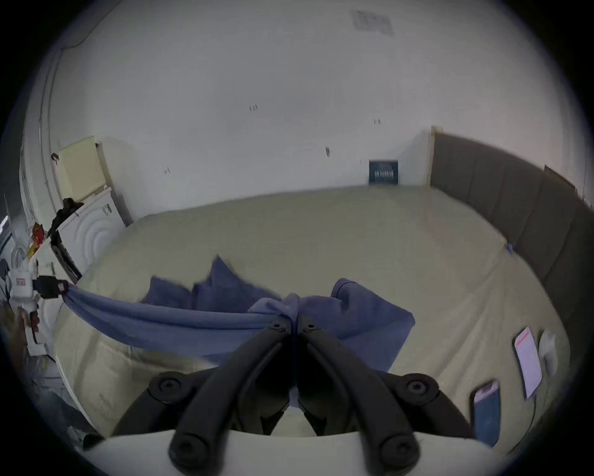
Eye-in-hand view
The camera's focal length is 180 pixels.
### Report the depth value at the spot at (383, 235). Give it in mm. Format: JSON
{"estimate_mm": 462}

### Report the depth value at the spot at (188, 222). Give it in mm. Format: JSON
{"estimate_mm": 753}

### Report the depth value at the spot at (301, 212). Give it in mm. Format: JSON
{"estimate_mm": 649}

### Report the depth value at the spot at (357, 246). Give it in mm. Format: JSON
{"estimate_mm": 440}

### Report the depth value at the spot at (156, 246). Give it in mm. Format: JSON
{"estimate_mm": 596}

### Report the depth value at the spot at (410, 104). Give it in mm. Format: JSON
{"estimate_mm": 620}

